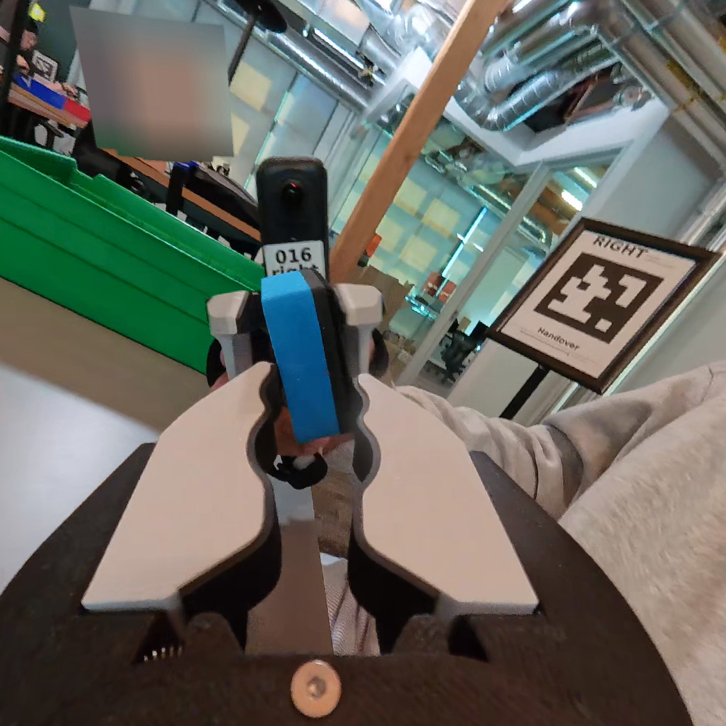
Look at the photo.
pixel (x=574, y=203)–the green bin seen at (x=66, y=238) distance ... 481 centimeters
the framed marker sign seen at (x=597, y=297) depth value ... 85 centimeters
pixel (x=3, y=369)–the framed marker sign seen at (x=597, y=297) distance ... 90 centimeters
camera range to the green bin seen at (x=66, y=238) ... 35 centimeters
